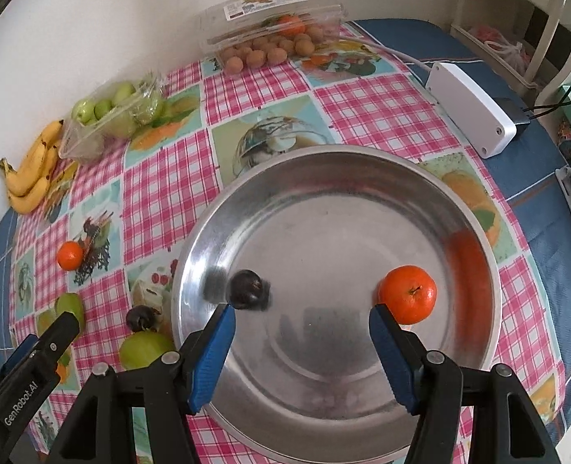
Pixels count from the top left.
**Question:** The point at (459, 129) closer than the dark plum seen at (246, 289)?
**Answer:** No.

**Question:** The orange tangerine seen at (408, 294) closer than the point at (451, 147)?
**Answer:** Yes.

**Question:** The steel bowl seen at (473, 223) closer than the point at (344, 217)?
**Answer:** Yes.

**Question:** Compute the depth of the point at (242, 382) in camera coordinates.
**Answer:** 16.2 centimetres.

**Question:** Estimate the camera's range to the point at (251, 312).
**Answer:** 18.4 centimetres.

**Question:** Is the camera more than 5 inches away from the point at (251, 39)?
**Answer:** Yes.

